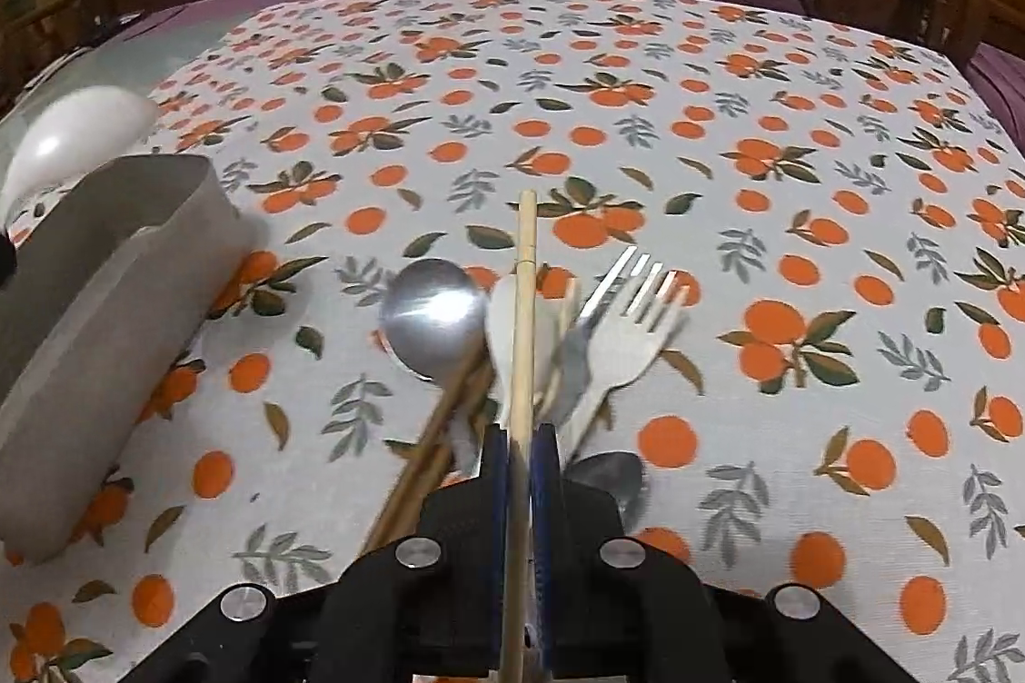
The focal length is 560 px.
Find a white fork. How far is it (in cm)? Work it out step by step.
Location: (636, 330)
Edge pixels: (588, 347), (633, 380)
Apparent size = √((633 - 588)² + (380 - 347)²) = 56 px
True size ≈ 2.2 cm
Distance from the camera = focal length × true size / apparent size = 560 × 2.2 / 56 = 22.0 cm
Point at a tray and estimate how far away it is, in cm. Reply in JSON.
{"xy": [95, 348], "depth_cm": 17.8}
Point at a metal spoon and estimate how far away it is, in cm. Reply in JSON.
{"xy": [432, 316], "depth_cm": 21.0}
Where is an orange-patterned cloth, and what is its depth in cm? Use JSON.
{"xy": [840, 202], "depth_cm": 26.7}
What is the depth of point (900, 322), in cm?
21.0
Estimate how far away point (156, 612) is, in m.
0.147
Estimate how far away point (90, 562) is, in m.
0.158
